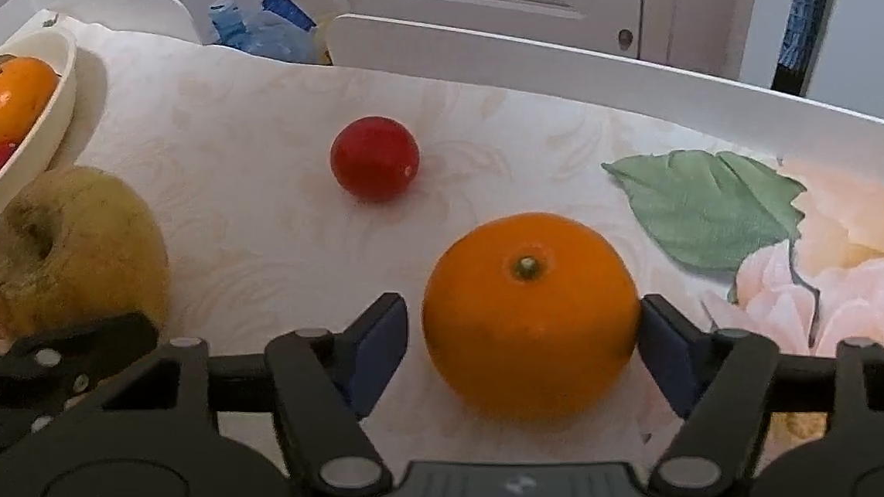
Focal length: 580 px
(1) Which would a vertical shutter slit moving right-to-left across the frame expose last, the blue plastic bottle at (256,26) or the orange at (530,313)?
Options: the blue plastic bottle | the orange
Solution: the blue plastic bottle
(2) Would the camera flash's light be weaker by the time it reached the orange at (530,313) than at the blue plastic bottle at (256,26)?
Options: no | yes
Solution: no
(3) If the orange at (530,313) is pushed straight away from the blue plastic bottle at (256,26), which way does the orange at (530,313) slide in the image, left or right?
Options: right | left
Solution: right
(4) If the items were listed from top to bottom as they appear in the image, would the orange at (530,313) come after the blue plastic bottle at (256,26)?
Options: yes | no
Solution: yes
